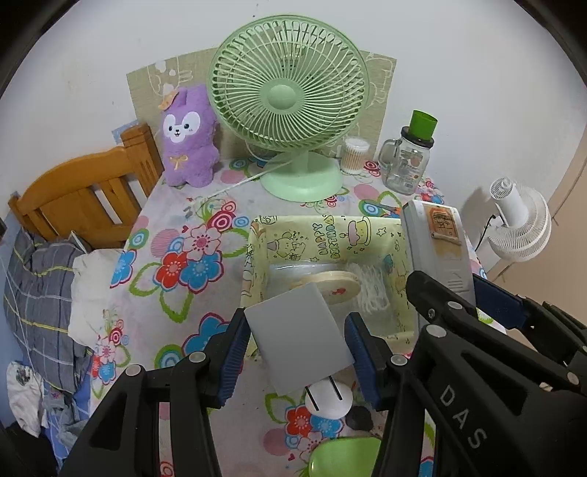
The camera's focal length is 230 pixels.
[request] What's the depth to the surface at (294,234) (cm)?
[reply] 27.2 cm.
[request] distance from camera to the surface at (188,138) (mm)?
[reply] 358 mm.
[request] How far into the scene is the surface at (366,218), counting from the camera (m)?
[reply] 0.261 m.
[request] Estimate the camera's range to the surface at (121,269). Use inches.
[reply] 12.3 in.
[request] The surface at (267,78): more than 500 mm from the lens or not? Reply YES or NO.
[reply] NO.
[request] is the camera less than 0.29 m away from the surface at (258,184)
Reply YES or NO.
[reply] NO.
